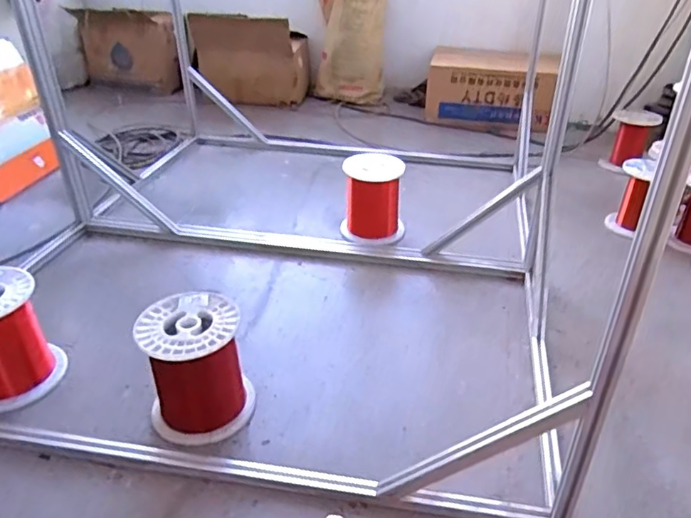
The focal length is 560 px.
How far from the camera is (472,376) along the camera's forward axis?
4.207 ft

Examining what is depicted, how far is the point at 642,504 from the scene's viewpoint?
97.8 centimetres

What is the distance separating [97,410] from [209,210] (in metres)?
0.893

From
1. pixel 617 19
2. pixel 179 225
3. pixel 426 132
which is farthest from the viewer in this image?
pixel 426 132

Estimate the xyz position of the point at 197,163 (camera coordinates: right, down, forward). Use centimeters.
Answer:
(-58.1, -37.8, 226.0)

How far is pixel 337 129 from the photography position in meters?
2.623

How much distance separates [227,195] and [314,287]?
0.657m

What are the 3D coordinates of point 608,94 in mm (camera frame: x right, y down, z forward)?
(1093, -685, 2250)

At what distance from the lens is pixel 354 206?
1.740m

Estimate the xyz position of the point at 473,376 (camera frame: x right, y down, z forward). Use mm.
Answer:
(298, 272, 1283)

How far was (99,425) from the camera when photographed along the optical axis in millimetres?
1199

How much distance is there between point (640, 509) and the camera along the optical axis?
97.2 centimetres

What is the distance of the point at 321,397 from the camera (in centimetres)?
124.1

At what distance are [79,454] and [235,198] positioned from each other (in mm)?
1106

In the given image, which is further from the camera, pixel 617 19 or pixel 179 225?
pixel 617 19

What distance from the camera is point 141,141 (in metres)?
2.384

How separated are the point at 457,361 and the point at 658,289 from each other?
2.051 feet

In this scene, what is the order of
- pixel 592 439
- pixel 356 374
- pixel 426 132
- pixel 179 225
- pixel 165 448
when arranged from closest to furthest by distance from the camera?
1. pixel 592 439
2. pixel 165 448
3. pixel 356 374
4. pixel 179 225
5. pixel 426 132

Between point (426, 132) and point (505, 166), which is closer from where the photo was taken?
point (505, 166)

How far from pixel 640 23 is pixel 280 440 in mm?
2055

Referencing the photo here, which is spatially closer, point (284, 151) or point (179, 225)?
point (179, 225)

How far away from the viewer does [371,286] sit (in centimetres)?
158.8

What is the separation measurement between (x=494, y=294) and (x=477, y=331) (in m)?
0.162
